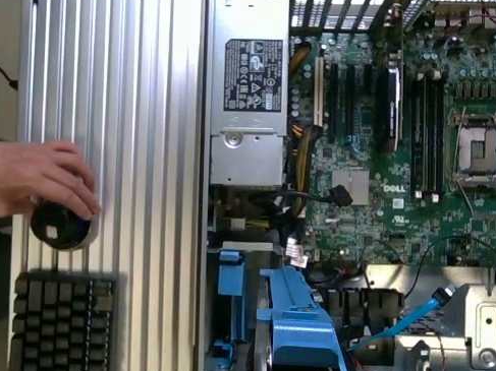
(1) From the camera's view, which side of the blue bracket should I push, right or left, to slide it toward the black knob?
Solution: right
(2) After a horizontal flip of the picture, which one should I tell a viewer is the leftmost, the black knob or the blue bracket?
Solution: the blue bracket
